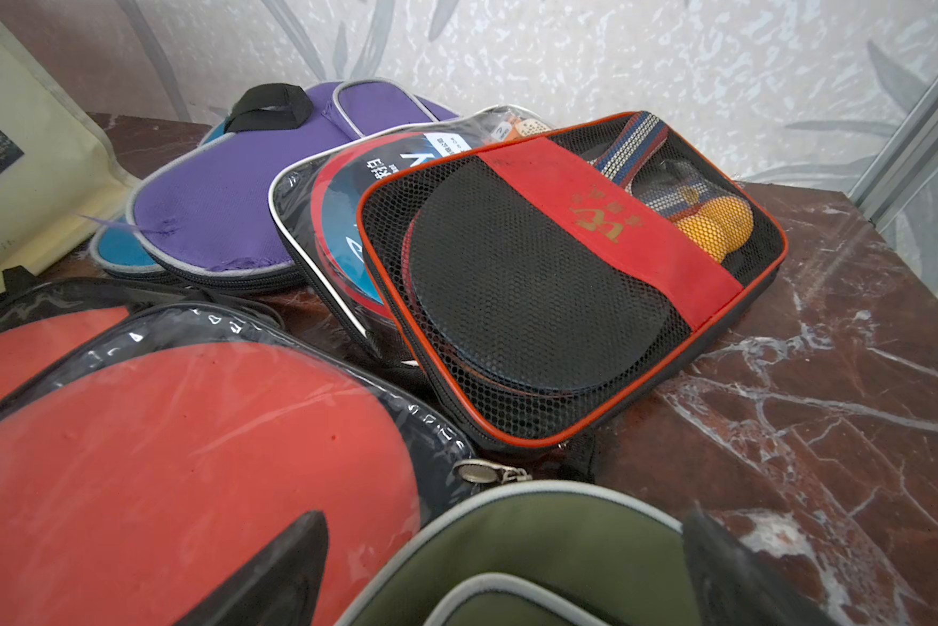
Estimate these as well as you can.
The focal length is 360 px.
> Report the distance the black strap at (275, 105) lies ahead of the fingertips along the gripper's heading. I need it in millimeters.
approximately 258 mm
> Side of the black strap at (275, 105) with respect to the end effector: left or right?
left
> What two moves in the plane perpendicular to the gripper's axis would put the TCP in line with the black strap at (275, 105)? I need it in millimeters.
left by 180 mm, up by 104 mm
